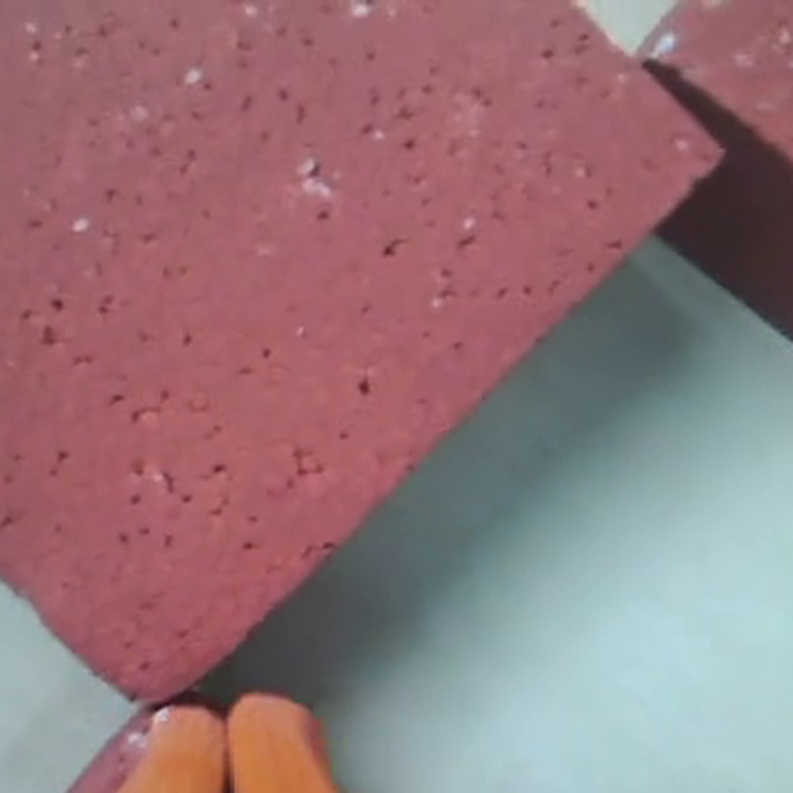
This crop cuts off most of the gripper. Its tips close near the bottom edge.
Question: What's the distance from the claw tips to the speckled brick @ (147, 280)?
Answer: Looks like 3.0 in.

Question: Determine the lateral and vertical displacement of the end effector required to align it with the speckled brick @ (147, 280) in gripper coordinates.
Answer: Move the gripper 0.5 in to the left and 1.7 in up.

